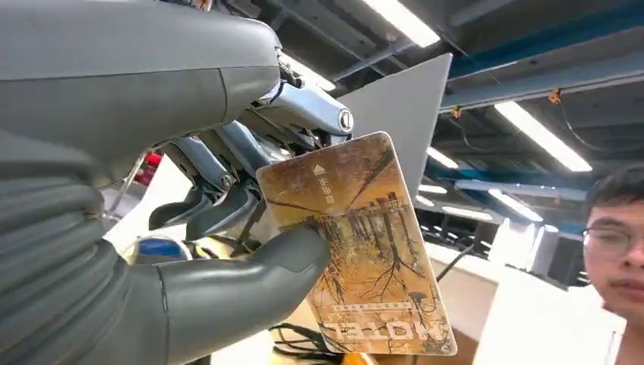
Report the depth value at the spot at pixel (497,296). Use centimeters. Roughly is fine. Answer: 31 cm.
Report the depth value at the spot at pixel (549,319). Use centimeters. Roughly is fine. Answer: 33 cm.
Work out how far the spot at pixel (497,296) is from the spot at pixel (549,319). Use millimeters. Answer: 70 mm.
